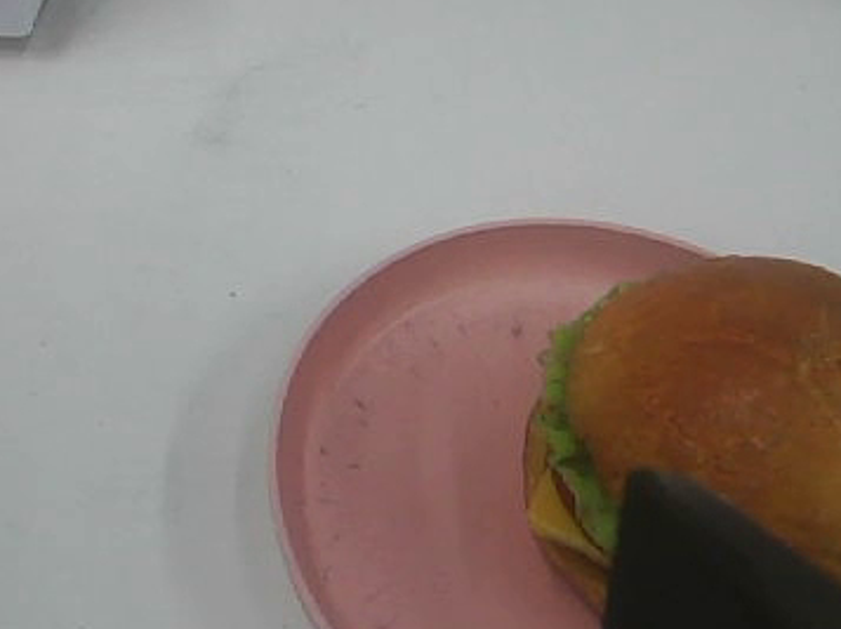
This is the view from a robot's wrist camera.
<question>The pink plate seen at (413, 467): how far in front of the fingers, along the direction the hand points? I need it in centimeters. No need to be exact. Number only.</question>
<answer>24</answer>
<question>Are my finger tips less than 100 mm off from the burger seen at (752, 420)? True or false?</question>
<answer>false</answer>
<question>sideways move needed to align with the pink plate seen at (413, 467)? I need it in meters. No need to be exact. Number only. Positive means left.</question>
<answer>-0.05</answer>
